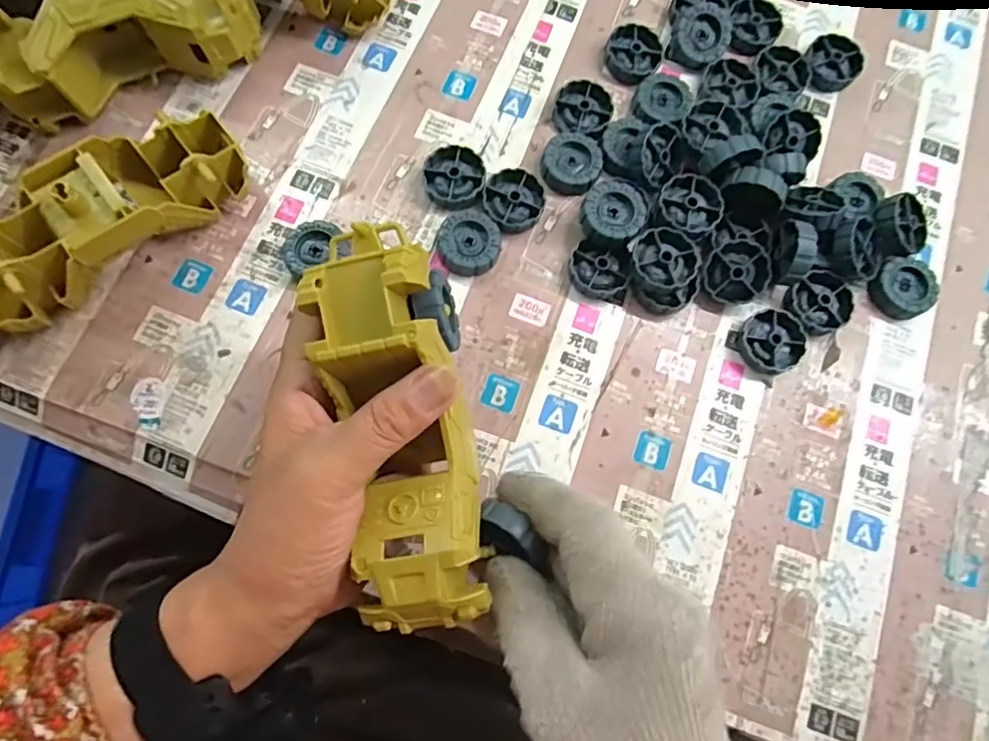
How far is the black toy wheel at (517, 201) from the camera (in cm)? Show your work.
Endpoints: (513, 168), (513, 234)
True size ≈ 4.2 cm
Size in pixels = 234 - 168 = 66 px
Focal length ≈ 590 px
Distance from the camera = focal length * true size / size in pixels = 590 * 4.2 / 66 = 37.5 cm
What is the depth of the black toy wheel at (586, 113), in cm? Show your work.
Endpoints: (552, 110), (613, 110)
True size ≈ 4.0 cm
Size in pixels = 613 - 552 = 61 px
Distance from the camera = focal length * true size / size in pixels = 590 * 4.0 / 61 = 38.7 cm
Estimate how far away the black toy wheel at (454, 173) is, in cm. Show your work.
Endpoints: (451, 144), (451, 210)
True size ≈ 4.2 cm
Size in pixels = 210 - 144 = 66 px
Distance from the camera = focal length * true size / size in pixels = 590 * 4.2 / 66 = 37.5 cm
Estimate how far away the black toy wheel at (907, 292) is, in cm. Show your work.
Endpoints: (866, 288), (939, 288)
True size ≈ 4.6 cm
Size in pixels = 939 - 866 = 73 px
Distance from the camera = focal length * true size / size in pixels = 590 * 4.6 / 73 = 37.2 cm
